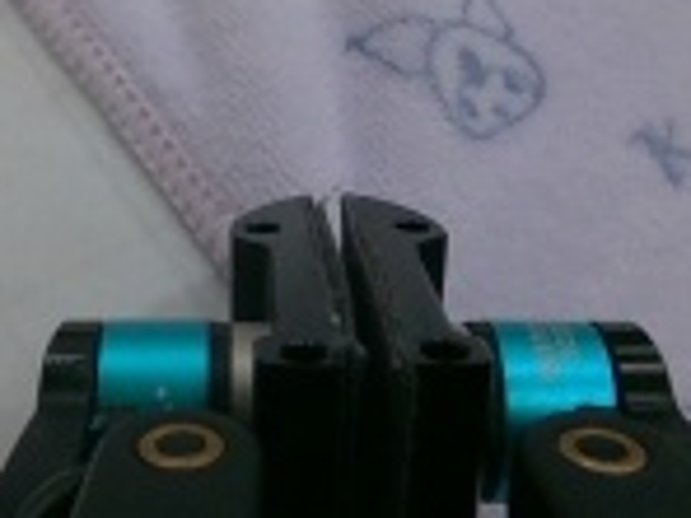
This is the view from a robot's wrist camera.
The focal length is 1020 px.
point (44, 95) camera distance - 12.8 cm
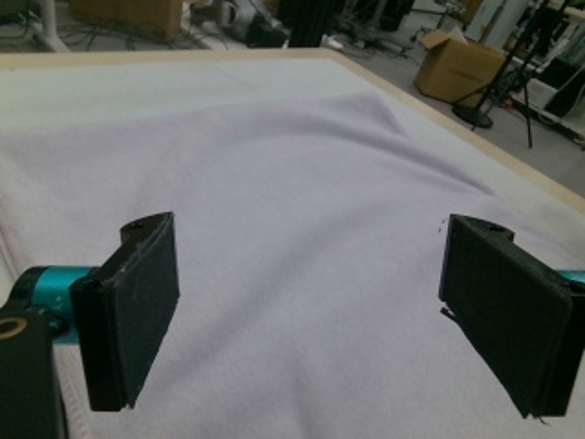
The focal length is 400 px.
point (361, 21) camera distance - 346.3 cm
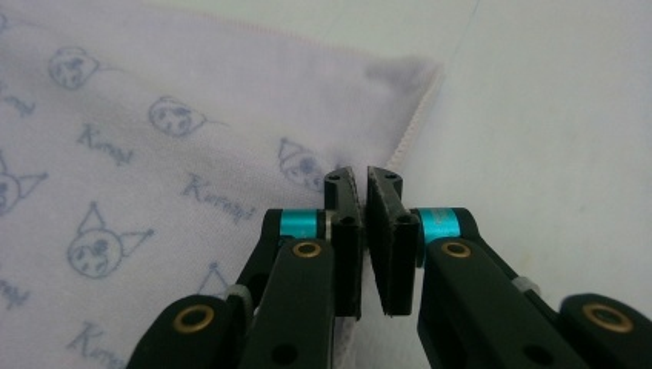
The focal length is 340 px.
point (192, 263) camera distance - 11.4 cm
